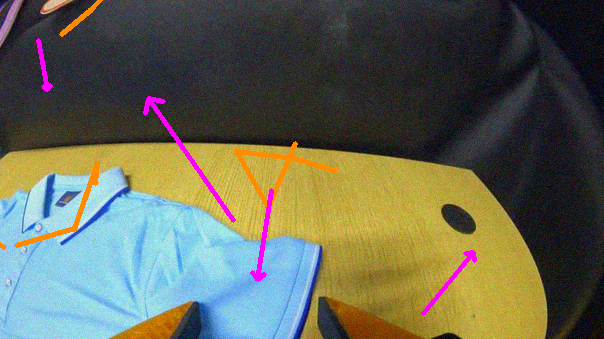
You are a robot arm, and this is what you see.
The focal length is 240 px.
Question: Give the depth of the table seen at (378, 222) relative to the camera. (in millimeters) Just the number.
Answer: 239

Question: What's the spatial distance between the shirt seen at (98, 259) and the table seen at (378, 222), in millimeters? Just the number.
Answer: 280

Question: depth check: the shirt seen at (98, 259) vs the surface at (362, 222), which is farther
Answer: surface at (362, 222)

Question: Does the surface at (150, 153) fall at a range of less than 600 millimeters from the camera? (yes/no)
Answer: yes

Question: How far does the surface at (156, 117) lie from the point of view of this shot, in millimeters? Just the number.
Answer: 294

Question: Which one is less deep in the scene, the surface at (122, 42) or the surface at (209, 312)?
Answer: surface at (209, 312)

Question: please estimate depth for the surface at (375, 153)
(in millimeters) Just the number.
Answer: 383

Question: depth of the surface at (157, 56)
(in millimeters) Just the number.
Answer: 234

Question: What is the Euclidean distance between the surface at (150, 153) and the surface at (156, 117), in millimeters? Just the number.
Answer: 63

